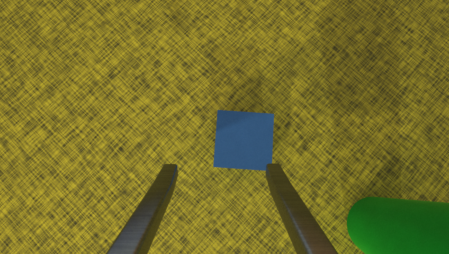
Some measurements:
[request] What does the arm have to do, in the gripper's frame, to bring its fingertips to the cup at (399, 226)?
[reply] 11.1 cm to the right, 3.6 cm down, 1.0 cm back
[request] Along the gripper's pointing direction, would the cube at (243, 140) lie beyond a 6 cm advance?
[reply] no
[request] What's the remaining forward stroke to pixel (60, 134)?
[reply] approximately 8.6 cm
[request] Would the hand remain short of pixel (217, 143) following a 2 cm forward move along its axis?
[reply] yes
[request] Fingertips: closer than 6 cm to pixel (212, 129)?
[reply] no
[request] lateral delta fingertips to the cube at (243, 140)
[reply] 1.7 cm to the right
